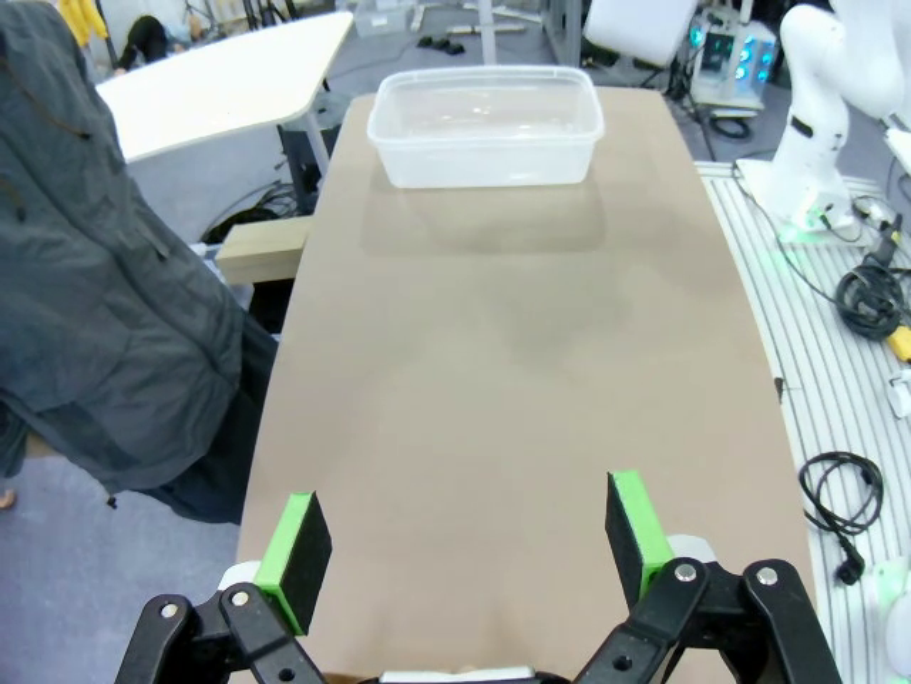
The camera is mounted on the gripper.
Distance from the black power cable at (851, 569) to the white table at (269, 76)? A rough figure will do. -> ~142 centimetres
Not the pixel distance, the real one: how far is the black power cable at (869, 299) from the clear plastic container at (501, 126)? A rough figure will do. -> ~72 centimetres
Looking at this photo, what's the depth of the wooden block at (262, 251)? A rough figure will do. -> ~164 centimetres
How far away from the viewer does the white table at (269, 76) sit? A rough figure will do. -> ~102 centimetres
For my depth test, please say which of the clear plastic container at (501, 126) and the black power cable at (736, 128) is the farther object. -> The black power cable
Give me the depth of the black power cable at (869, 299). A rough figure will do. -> ~70 centimetres
